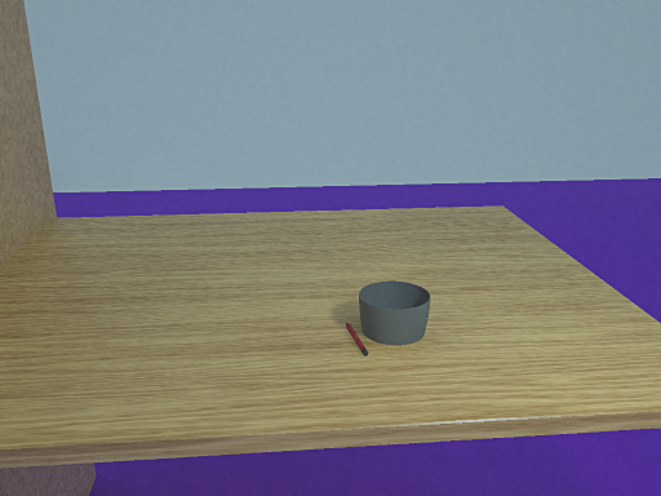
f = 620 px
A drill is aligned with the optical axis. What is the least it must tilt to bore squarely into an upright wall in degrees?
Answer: 19
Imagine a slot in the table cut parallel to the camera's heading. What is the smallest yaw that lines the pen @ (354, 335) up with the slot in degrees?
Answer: 14
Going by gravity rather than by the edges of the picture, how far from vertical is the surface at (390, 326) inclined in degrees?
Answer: 5
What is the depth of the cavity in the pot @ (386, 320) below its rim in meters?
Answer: 0.06
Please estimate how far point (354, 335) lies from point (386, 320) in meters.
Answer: 0.06
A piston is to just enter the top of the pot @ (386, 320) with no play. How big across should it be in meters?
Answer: 0.11
